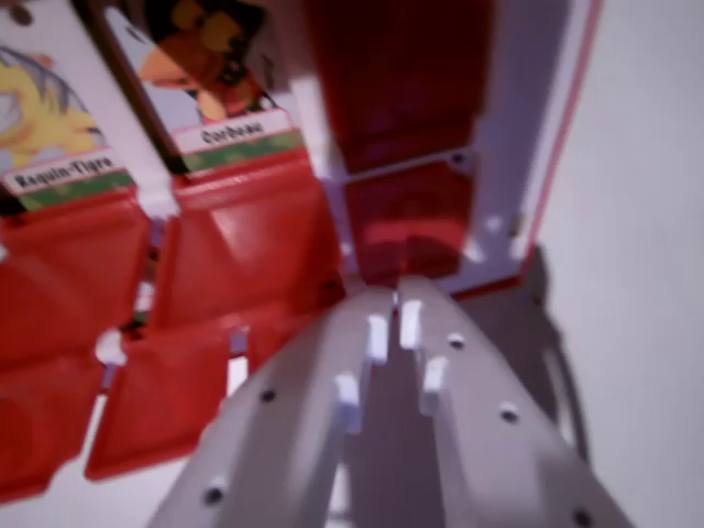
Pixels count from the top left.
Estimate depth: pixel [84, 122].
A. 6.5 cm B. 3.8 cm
A
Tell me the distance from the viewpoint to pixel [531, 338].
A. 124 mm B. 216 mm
A
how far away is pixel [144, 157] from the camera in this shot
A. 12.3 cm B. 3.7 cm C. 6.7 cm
C
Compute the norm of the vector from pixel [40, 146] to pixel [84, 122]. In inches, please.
0.4 in.
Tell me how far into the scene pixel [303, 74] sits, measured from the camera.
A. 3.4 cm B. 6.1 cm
B
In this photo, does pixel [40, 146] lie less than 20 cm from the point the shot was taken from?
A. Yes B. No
A
